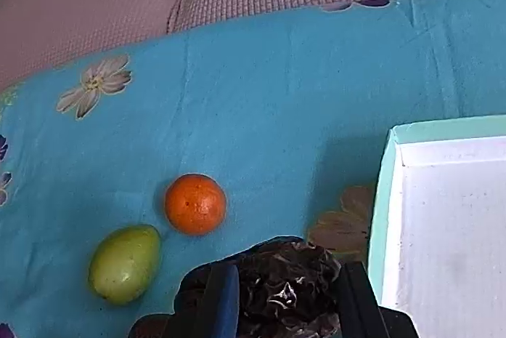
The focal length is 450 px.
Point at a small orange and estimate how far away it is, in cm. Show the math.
Position in the image: (194, 200)
Edges: (164, 204), (226, 204)
Span in pixels = 226 − 164 = 62 px
Physical span ≈ 3.6 cm
Distance from the camera = focal length × physical span / span in pixels = 450 × 3.6 / 62 = 26.1 cm
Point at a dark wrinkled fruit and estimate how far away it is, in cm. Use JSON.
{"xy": [287, 275], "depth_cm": 11.9}
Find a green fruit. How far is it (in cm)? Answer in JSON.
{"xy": [125, 262], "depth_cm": 23.0}
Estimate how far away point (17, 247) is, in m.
0.300
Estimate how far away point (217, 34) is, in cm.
36.9
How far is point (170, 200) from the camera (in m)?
0.247
